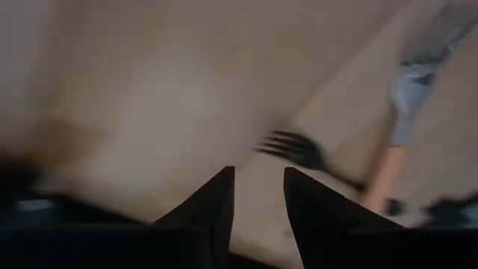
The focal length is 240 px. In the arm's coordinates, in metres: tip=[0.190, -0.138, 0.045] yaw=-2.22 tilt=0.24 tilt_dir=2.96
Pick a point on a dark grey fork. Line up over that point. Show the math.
Dark grey fork: at (294, 149)
Going straight down, the gripper lands at: (246, 117)
Error right in the image ≈ 0.037 m
Error up in the image ≈ -0.030 m
Image right, in the arm's axes = (cos(yaw), sin(yaw)) = (cos(-2.22), sin(-2.22)) = (-0.605, -0.797)
Image up, in the arm's axes = (-sin(yaw), cos(yaw)) = (0.797, -0.605)
Move = error right * image right + error up * image up = 0.037 * (-0.605, -0.797) + (-0.030) * (0.797, -0.605) = (-0.046, -0.011) m
Target = tip + move = (0.190, -0.138) + (-0.046, -0.011) = (0.144, -0.149) m
Length of the move = sqrt((-0.046)^2 + (-0.011)^2) = 0.047 m
Already lined up (within 0.02 m)? 0.047 >= 0.02, so no
